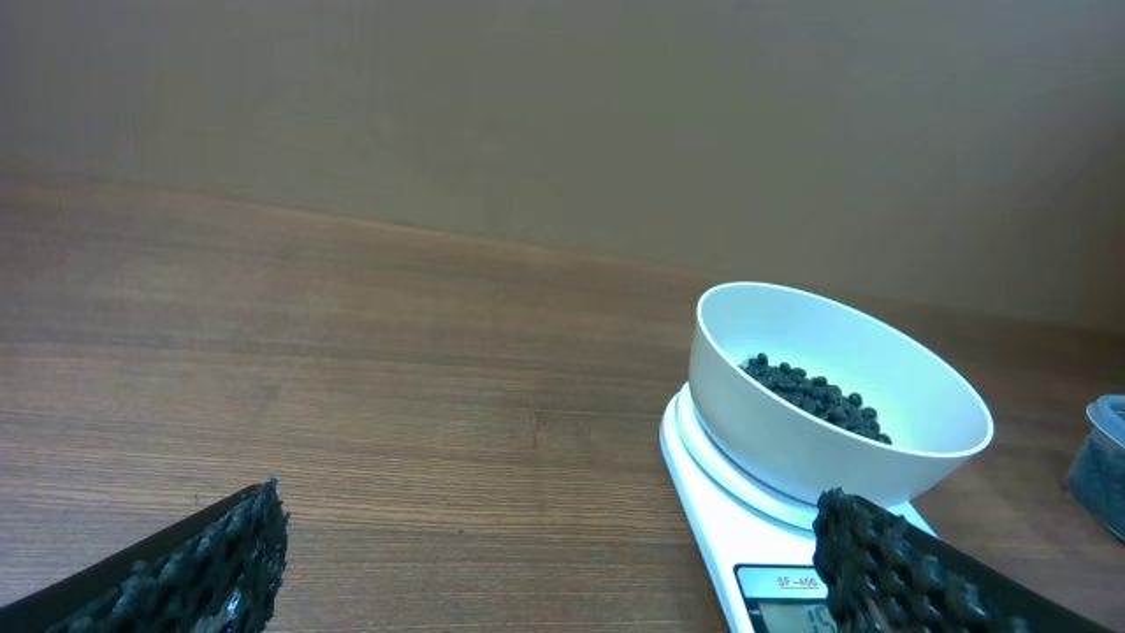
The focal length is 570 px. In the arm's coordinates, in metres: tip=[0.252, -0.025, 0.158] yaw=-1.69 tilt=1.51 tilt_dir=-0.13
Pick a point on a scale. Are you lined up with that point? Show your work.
Scale: at (751, 524)
Going straight down, the gripper lands: below the image
Gap right in the image ~ 0.135 m
Gap up in the image ~ 0.145 m
Image right, in the arm's axes = (cos(yaw), sin(yaw)) = (cos(-1.69), sin(-1.69)) = (-0.119, -0.993)
Image up, in the arm's axes = (-sin(yaw), cos(yaw)) = (0.993, -0.119)
Move = gap right * image right + gap up * image up = 0.135 * (-0.119, -0.993) + 0.145 * (0.993, -0.119) = (0.128, -0.151) m
Target = tip + move = (0.252, -0.025) + (0.128, -0.151) = (0.380, -0.176) m
Length of the move = sqrt(0.128**2 + (-0.151)**2) = 0.198 m
Lined up (within 0.02 m)? 0.198 >= 0.02, so no
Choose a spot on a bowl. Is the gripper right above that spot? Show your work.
Bowl: at (811, 458)
Going straight down, the gripper lands: below the image
Gap right in the image ~ 0.143 m
Gap up in the image ~ 0.142 m
Image right, in the arm's axes = (cos(yaw), sin(yaw)) = (cos(-1.69), sin(-1.69)) = (-0.119, -0.993)
Image up, in the arm's axes = (-sin(yaw), cos(yaw)) = (0.993, -0.119)
Move = gap right * image right + gap up * image up = 0.143 * (-0.119, -0.993) + 0.142 * (0.993, -0.119) = (0.124, -0.159) m
Target = tip + move = (0.252, -0.025) + (0.124, -0.159) = (0.376, -0.184) m
Length of the move = sqrt(0.124**2 + (-0.159)**2) = 0.202 m
Lined up (within 0.02 m)? 0.202 >= 0.02, so no
